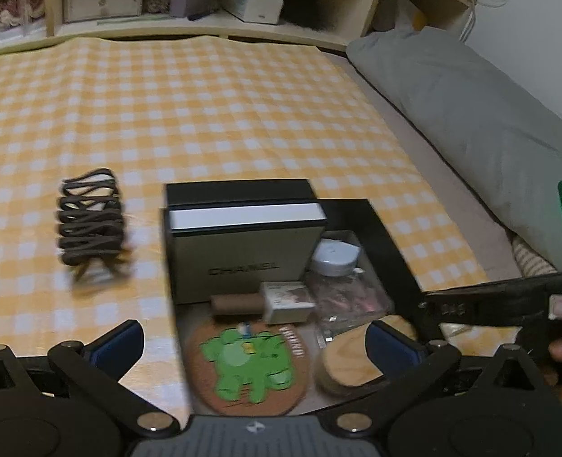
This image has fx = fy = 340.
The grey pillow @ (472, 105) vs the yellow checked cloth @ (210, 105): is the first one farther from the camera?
yes

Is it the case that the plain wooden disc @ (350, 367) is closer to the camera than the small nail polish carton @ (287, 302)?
yes

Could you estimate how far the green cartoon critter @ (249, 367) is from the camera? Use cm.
about 23 cm

